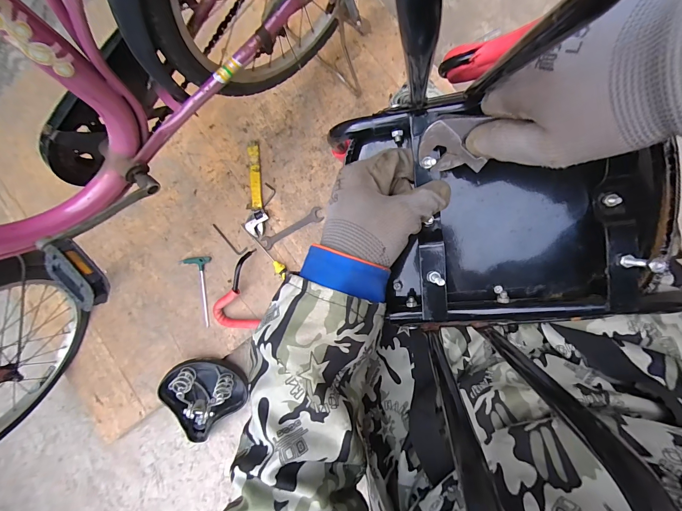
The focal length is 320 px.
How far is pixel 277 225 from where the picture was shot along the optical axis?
2.702ft

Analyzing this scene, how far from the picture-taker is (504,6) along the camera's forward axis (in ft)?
2.414

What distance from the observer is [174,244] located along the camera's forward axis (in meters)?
0.860

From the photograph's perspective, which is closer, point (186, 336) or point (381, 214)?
point (381, 214)

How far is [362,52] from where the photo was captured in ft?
2.531

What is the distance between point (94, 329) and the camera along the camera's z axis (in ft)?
2.941

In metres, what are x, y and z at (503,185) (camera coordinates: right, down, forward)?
(0.148, -0.063, 0.292)

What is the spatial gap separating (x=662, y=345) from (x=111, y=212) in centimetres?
70.6

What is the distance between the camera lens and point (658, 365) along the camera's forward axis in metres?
0.282

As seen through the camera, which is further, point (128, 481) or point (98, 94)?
point (128, 481)

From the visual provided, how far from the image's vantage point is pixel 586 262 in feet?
0.971

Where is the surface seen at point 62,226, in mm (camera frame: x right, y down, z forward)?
(-494, -51, 569)

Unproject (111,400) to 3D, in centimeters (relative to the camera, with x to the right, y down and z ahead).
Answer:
(-63.6, 40.3, 89.0)

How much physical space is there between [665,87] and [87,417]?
4.230 ft

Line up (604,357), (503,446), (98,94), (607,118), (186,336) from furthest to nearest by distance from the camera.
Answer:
(186,336) > (98,94) > (604,357) > (503,446) > (607,118)

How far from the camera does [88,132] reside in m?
0.522

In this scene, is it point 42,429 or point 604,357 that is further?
point 42,429

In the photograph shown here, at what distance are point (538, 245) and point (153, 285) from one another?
0.920 metres

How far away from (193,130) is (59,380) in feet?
2.609

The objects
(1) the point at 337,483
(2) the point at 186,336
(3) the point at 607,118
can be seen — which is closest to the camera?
(3) the point at 607,118

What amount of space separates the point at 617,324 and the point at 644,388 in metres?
0.056

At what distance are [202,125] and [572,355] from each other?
91.1 cm

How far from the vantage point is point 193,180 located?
0.853m
